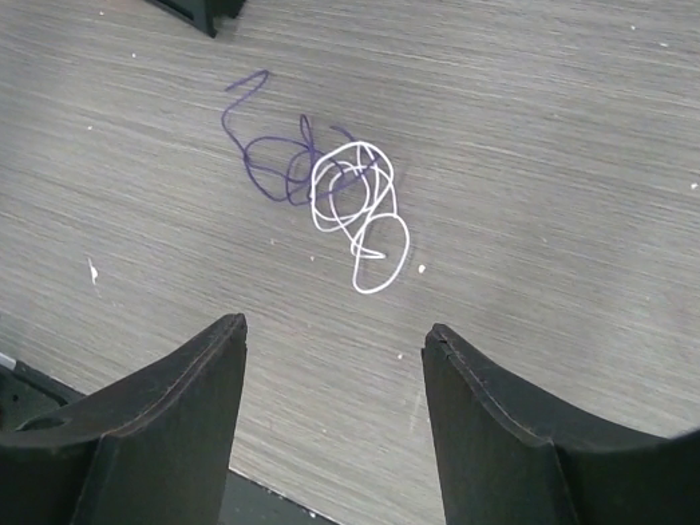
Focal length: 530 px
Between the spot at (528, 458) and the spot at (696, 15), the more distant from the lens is the spot at (696, 15).
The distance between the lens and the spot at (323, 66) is 39 cm.
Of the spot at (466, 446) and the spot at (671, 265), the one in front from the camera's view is the spot at (466, 446).
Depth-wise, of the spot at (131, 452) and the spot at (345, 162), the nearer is the spot at (131, 452).
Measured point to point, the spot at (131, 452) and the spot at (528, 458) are 5 cm apart.
